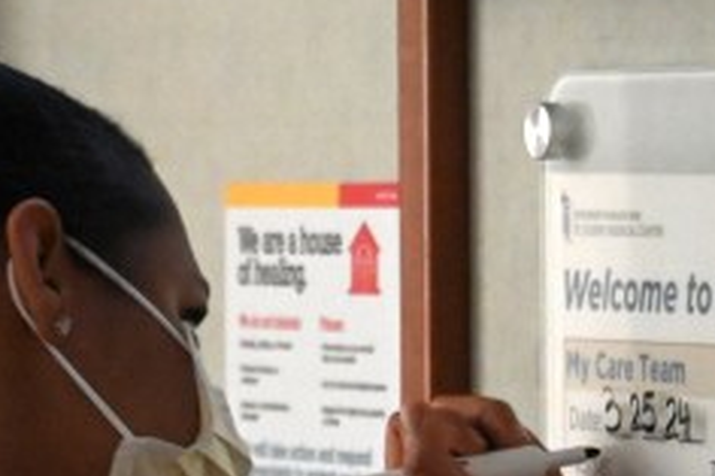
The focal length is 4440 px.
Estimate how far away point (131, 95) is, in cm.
216.2
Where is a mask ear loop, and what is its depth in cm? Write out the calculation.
Location: (65, 359)
Opposite edges: (4, 265), (128, 438)
Apparent size = sqrt((128 - 4)^2 + (438 - 265)^2) = 213 px
True size: about 8.2 cm
Depth = focal length * true size / apparent size = 4440 * 8.2 / 213 = 170.9 cm
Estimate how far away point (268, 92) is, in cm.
208.2
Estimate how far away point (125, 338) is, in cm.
175.9
